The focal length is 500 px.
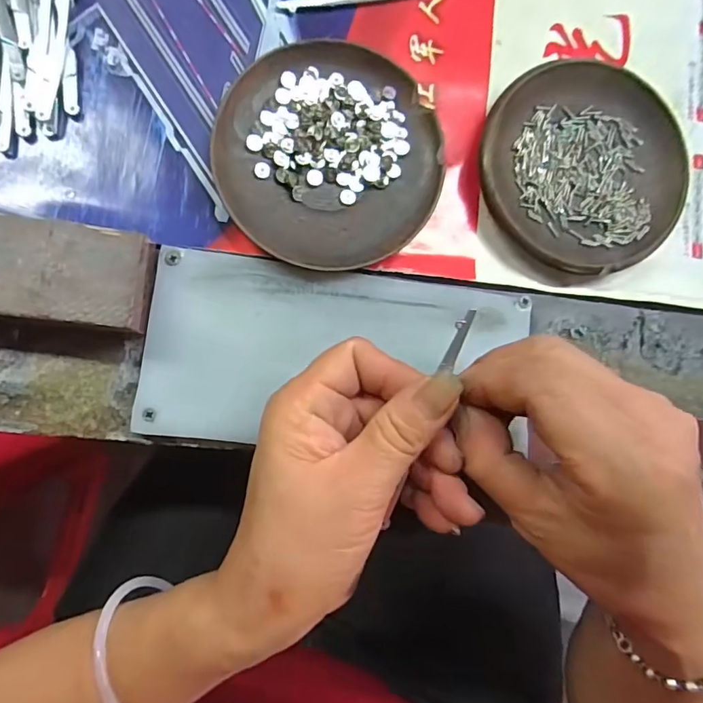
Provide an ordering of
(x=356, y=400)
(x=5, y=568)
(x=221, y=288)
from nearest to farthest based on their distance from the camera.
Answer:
(x=356, y=400), (x=221, y=288), (x=5, y=568)

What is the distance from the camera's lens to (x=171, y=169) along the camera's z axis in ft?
0.820

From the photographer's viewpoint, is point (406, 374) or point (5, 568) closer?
point (406, 374)

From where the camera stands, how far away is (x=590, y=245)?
28.1 cm

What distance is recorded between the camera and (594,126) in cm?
28.7

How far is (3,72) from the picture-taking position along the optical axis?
0.232 meters

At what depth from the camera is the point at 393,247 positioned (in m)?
0.252

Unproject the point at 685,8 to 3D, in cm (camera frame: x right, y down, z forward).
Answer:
(19.9, -20.5, 31.1)

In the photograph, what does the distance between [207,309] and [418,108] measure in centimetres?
15.3

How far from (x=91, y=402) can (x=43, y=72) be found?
0.165 m

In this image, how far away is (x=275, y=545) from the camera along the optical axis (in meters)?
0.174

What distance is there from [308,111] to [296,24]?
56 millimetres

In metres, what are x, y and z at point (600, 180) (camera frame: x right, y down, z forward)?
(0.137, -0.095, 0.286)

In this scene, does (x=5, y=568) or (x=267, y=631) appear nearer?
(x=267, y=631)

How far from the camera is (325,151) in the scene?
25.5 cm

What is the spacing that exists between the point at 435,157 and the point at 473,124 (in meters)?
0.038

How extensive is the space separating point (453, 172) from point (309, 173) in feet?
0.271

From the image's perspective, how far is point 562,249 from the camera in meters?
0.271

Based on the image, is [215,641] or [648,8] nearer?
[215,641]

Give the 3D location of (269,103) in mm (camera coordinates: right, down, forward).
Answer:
(-42, -127, 251)

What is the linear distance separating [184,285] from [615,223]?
23.4 cm

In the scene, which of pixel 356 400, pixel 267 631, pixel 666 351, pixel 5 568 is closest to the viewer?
pixel 267 631

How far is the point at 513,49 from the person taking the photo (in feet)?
0.947
